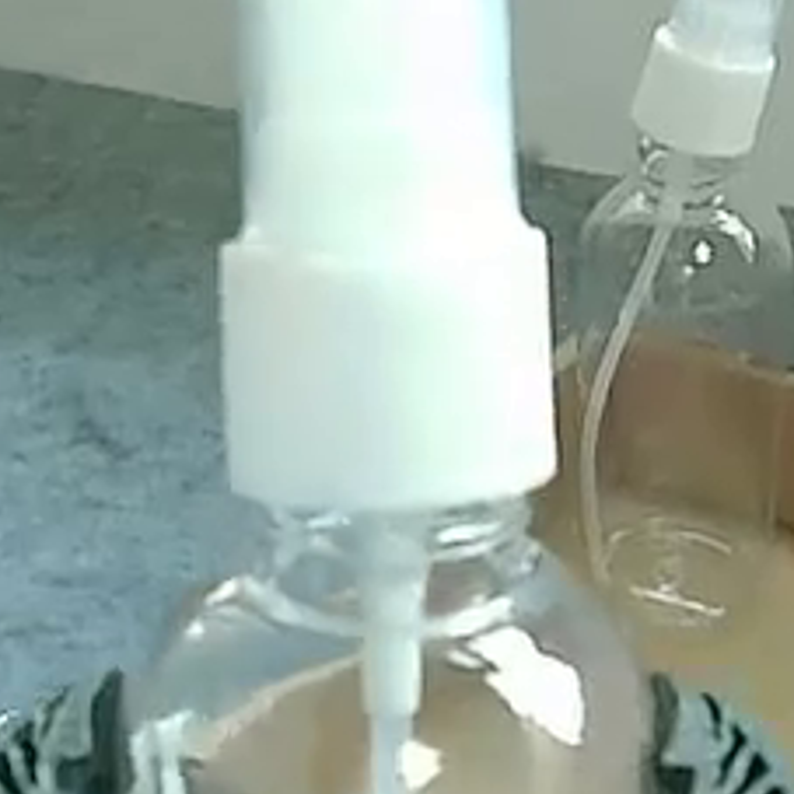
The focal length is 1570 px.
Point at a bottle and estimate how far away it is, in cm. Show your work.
Pixel: (673, 271)
Edges: (579, 257), (792, 262)
Span in the image = sqrt((792 - 579)^2 + (262 - 257)^2) = 213 px
Real span: about 4.1 cm
Depth = focal length * real span / span in the image = 1570 * 4.1 / 213 = 30.2 cm
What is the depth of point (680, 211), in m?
0.290
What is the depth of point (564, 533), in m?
0.354
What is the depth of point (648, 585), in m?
0.342
